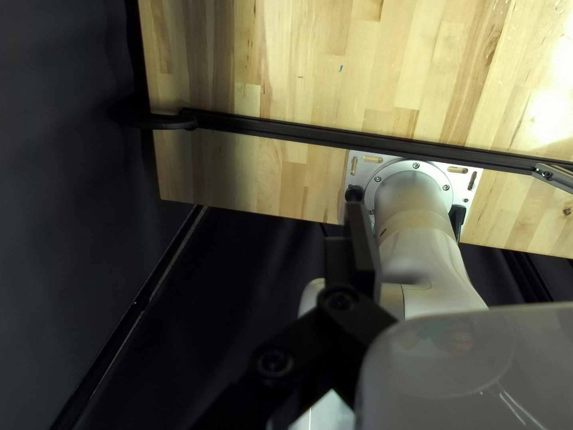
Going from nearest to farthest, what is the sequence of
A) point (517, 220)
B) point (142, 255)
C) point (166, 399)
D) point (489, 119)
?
1. point (489, 119)
2. point (517, 220)
3. point (166, 399)
4. point (142, 255)

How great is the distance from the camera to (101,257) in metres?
0.675

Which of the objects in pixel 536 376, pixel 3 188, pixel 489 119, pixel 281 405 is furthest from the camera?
pixel 489 119

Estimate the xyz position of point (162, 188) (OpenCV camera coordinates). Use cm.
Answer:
(-19.4, -4.2, 68.0)

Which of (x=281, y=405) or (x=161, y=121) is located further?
(x=161, y=121)

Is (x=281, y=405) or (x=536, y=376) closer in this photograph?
(x=536, y=376)

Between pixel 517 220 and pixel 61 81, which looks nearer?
pixel 61 81

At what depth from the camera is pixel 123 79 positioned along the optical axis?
66.1 cm

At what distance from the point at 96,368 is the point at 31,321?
17.2cm

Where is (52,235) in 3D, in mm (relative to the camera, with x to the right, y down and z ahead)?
(-300, 26, 565)

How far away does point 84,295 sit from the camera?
648mm

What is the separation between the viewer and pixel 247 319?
2.632 feet

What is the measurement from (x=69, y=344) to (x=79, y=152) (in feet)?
0.901

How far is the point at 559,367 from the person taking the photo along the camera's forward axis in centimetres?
6.4

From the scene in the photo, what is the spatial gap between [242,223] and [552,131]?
64.4 cm

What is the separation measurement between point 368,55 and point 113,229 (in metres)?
0.471

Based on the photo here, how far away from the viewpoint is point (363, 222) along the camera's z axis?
4.98 inches

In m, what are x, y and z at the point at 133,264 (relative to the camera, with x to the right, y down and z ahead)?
(-0.272, 0.089, 0.770)

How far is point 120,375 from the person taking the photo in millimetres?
709

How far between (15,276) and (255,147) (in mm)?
336

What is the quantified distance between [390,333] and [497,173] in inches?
22.57

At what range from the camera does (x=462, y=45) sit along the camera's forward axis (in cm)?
49.7

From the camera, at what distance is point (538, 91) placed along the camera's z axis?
0.509 metres
